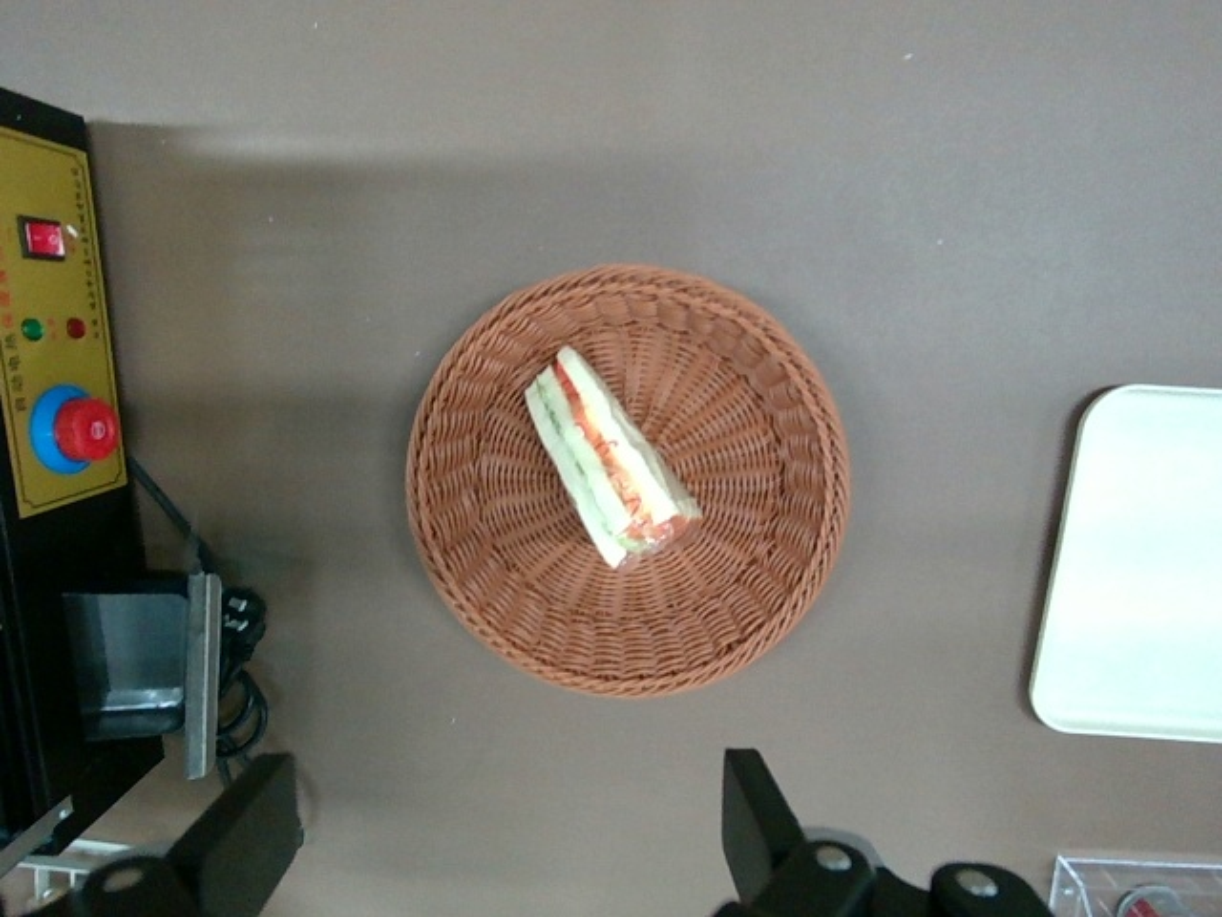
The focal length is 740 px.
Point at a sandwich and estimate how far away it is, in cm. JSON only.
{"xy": [611, 459], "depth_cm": 44.2}
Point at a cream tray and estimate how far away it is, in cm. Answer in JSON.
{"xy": [1146, 572], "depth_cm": 54.0}
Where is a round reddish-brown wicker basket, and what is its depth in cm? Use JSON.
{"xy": [459, 518], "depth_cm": 52.8}
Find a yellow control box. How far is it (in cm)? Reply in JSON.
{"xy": [60, 342], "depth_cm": 48.0}
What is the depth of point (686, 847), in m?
0.60
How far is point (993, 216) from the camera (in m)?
0.50
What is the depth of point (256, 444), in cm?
55.2
